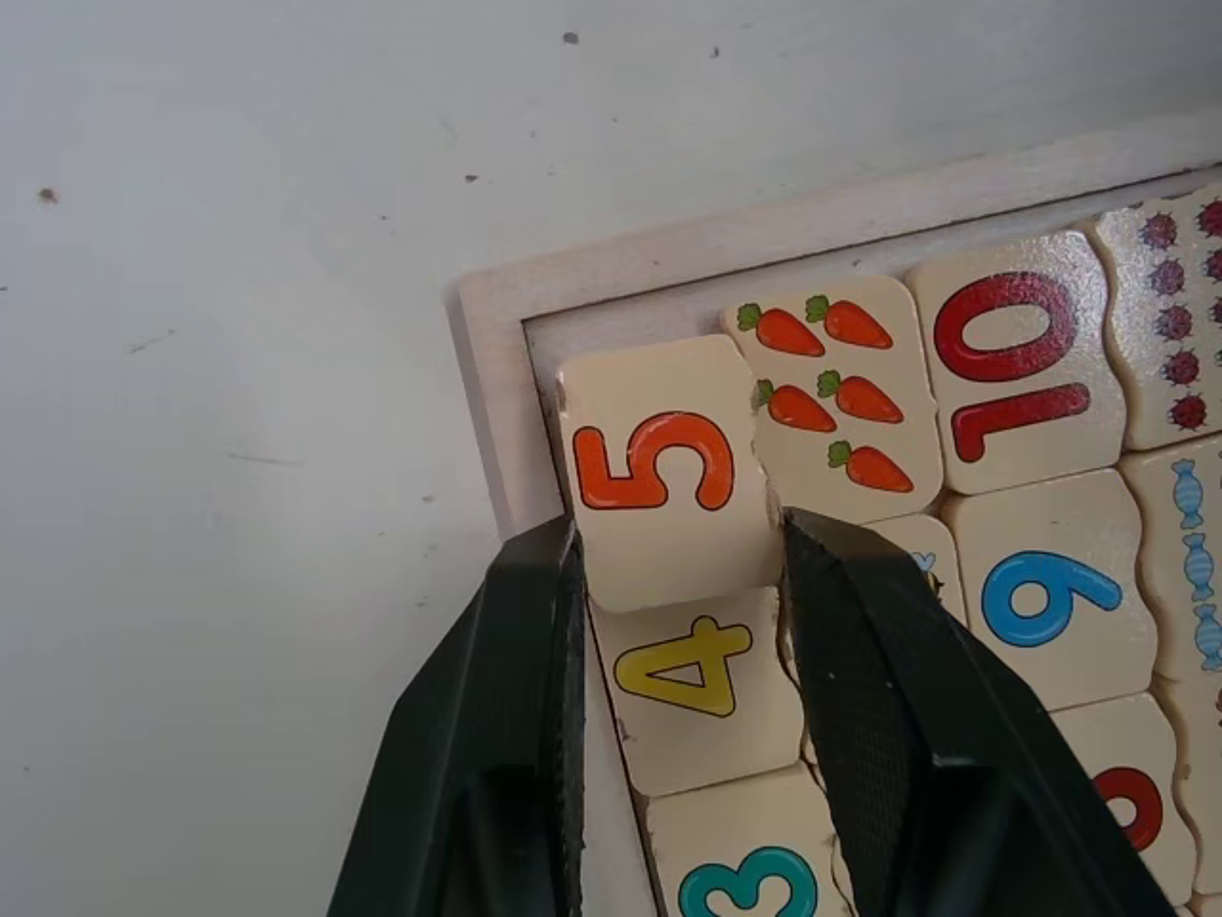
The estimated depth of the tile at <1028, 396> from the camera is 11.1 cm.
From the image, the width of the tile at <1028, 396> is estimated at 2.6 cm.
